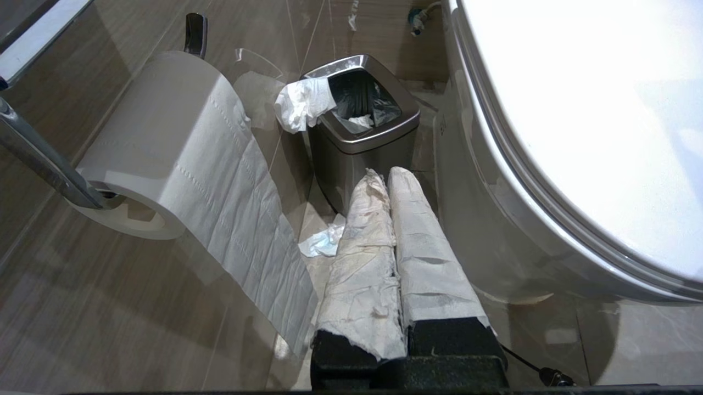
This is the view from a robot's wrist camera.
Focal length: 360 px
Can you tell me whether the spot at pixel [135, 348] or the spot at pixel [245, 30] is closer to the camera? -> The spot at pixel [135, 348].
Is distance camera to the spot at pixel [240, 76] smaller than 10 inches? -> No.
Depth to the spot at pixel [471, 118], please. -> 18.6 inches.
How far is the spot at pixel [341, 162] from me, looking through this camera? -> 25.6 inches.
